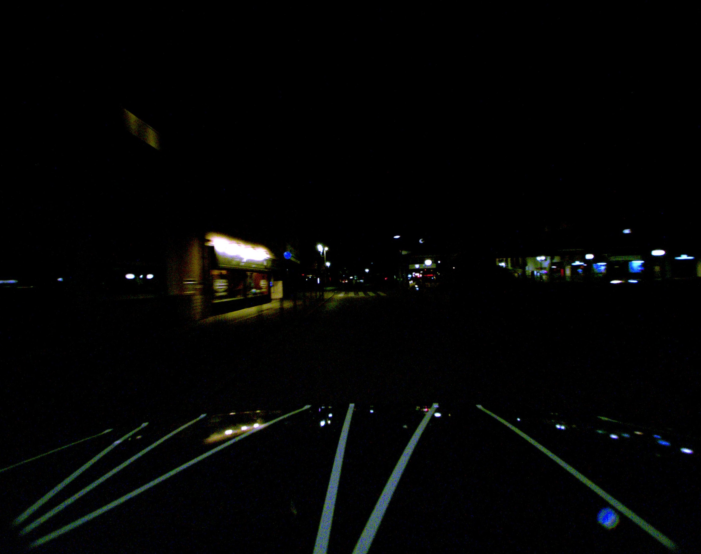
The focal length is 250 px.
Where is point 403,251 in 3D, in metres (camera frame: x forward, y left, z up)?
(22.99, -4.87, 2.33)

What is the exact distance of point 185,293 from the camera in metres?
9.11

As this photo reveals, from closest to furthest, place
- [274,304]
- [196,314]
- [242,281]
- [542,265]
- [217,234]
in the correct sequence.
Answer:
[196,314], [217,234], [242,281], [274,304], [542,265]

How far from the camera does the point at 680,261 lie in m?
33.7

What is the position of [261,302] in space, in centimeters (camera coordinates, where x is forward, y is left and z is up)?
(1544, 556, -157)

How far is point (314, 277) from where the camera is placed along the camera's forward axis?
59035mm

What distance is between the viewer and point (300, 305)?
15317mm

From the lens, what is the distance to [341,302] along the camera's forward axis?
1720 cm

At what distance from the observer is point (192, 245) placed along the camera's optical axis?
953 cm

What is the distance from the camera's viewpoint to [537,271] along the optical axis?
5134cm

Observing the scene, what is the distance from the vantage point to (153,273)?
852 centimetres

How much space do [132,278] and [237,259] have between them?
487 cm

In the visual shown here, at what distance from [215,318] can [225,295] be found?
3.02 m

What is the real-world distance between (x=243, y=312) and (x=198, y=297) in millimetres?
3188

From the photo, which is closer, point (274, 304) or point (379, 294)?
point (274, 304)

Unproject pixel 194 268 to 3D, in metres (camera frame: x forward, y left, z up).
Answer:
(9.65, 6.05, 0.34)

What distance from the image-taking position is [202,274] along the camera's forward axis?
395 inches

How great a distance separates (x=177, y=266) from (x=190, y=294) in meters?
1.20

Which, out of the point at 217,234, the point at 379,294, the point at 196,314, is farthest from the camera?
the point at 379,294

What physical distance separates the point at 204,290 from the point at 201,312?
90 cm

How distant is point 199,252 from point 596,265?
5244 centimetres

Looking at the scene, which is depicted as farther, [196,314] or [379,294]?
[379,294]

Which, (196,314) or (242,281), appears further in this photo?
(242,281)
